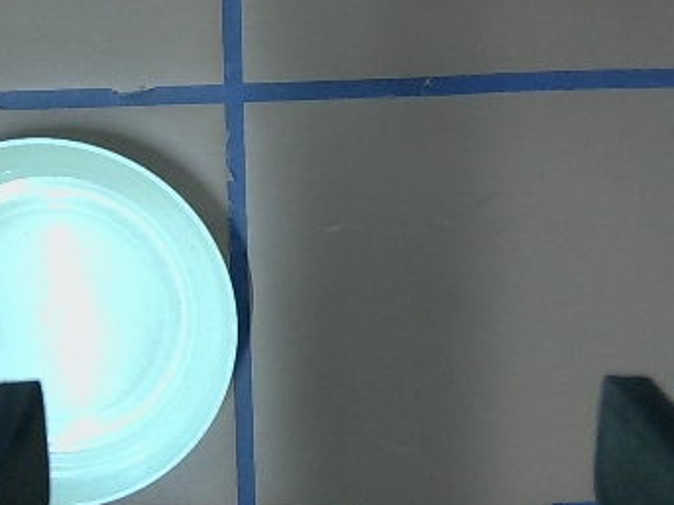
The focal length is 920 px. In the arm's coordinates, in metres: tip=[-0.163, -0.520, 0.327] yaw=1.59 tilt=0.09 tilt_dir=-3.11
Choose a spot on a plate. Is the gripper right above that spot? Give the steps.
Plate: pixel (38, 258)
Going straight down, the gripper lands at: (291, 184)
Gap right in the picture ≈ -0.133 m
Gap up in the picture ≈ -0.037 m
Picture right, in the arm's axes = (cos(yaw), sin(yaw)) = (cos(1.59), sin(1.59)) = (-0.019, 1.000)
Picture up, in the arm's axes = (-sin(yaw), cos(yaw)) = (-1.000, -0.019)
Move = gap right × picture right + gap up × picture up = -0.133 × (-0.019, 1.000) + (-0.037) × (-1.000, -0.019) = (0.040, -0.132) m
New position = tip + move = (-0.163, -0.520) + (0.040, -0.132) = (-0.123, -0.652) m
Distance to move = √(0.040² + (-0.132)²) = 0.138 m
Lined up (within 0.02 m)? 0.138 ≥ 0.02, so no
